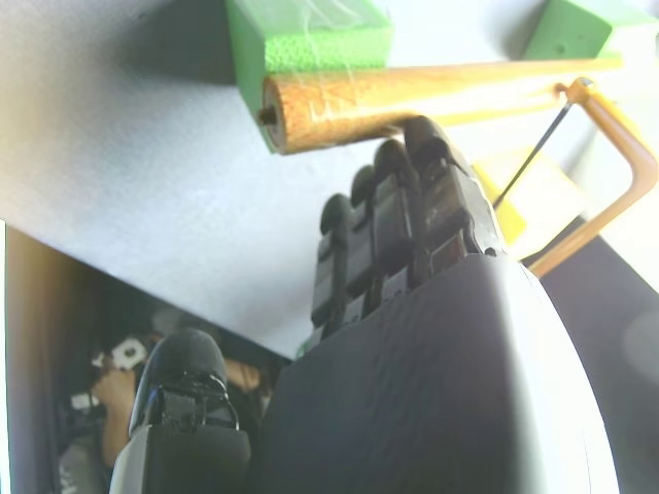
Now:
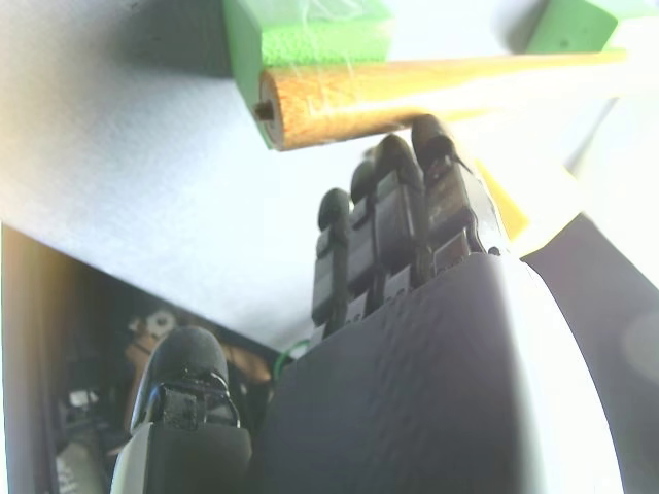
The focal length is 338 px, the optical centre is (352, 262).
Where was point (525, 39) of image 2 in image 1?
[522, 46]
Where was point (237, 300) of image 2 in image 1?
[239, 302]
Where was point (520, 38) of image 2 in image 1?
[517, 45]
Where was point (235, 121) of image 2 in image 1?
[238, 127]
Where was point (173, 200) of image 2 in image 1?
[177, 203]
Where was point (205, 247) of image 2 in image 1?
[208, 250]
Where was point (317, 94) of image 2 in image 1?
[319, 99]
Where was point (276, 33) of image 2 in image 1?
[279, 41]
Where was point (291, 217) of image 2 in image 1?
[293, 221]
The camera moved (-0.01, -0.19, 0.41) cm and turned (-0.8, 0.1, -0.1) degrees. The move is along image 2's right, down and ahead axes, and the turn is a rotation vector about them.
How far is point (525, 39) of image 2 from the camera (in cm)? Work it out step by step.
In image 1: (522, 46)
Lens distortion: small
Corrected for the turn = (522, 46) rotated by (0.8, -0.1, 0.1) degrees = (523, 40)
Parallax in x = 523 - 525 = -2 px, too small to triangulate
Depth: about 27.1 cm
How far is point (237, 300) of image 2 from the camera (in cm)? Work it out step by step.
In image 1: (239, 302)
Lens distortion: small
Corrected for the turn = (239, 302) rotated by (0.8, -0.1, 0.1) degrees = (238, 297)
Parallax in y = 297 - 300 = -3 px, too small to triangulate
Depth: about 38.1 cm
